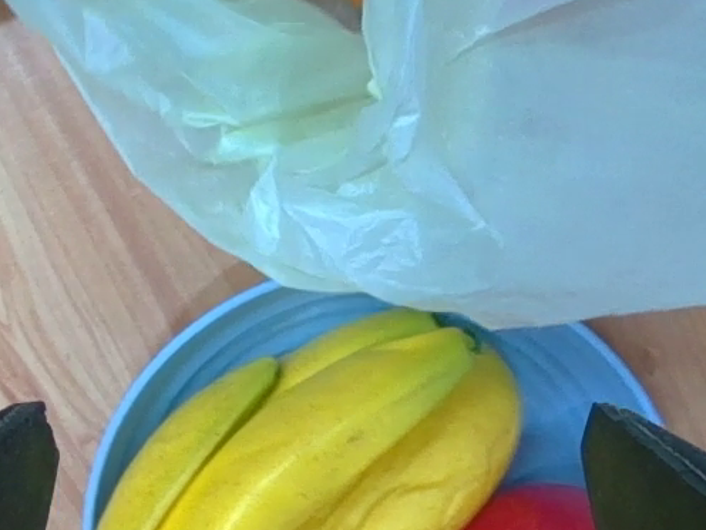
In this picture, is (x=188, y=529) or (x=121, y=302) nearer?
(x=188, y=529)

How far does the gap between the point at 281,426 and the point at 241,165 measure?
0.076 metres

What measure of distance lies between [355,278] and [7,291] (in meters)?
0.154

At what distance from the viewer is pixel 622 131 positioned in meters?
0.194

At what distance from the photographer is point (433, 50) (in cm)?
18.5

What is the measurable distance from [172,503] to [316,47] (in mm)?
132

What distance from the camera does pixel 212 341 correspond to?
29.6 centimetres

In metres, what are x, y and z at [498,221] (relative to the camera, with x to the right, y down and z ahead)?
(0.031, -0.009, 0.199)

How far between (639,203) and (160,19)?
0.116m

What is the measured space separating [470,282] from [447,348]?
0.063 meters

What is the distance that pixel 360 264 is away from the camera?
211mm

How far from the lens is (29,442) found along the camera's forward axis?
0.448ft

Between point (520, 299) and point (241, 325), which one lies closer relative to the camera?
point (520, 299)

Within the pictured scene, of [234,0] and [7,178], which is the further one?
[7,178]

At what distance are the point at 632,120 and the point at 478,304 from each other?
0.054 metres

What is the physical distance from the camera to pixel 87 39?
0.220 meters

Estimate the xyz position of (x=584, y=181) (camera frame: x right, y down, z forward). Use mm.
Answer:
(49, -17, 197)

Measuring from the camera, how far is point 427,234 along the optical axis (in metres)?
0.203

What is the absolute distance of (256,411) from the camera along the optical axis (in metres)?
0.273

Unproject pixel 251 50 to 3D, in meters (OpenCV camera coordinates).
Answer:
(-0.024, -0.050, 0.217)

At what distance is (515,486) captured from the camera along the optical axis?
312 millimetres
